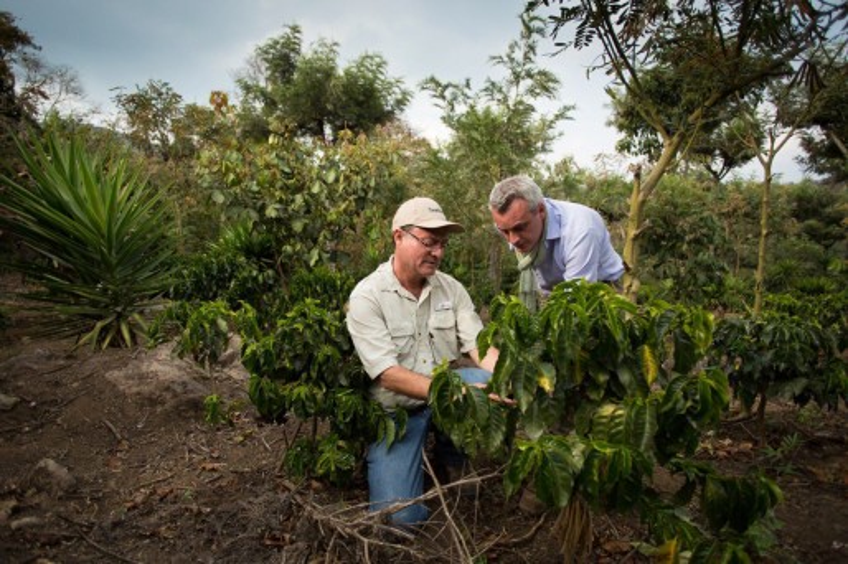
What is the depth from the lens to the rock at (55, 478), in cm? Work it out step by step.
Edges: (28, 481), (76, 481)
True size across the view: about 27.0 cm
Apparent size = 76 - 28 = 48 px
Focal length: about 540 px
Distance = focal length * true size / apparent size = 540 * 27.0 / 48 = 303.8 cm
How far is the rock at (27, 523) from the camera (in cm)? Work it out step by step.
Edges: (8, 525), (44, 519)
True size across the view: about 16.9 cm
Apparent size = sqrt((44 - 8)^2 + (525 - 519)^2) = 36 px
Distance = focal length * true size / apparent size = 540 * 16.9 / 36 = 253.5 cm
